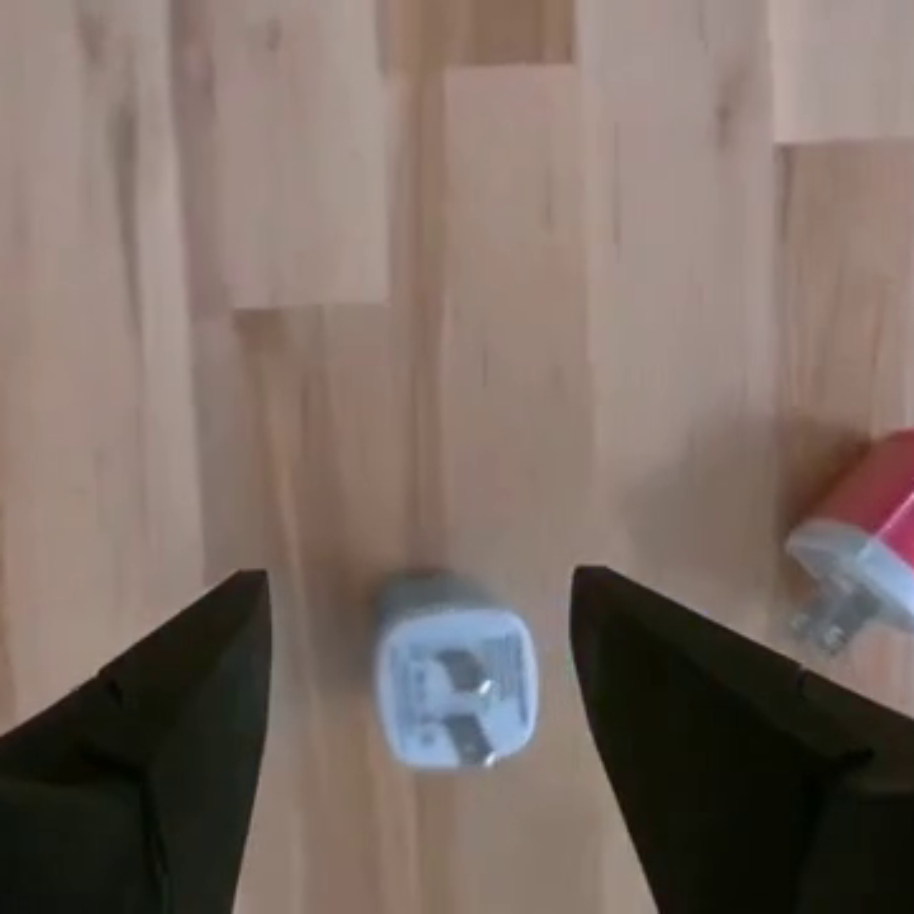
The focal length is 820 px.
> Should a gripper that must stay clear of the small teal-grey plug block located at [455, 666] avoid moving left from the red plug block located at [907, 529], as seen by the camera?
yes
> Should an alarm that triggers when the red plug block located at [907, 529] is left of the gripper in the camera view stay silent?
yes
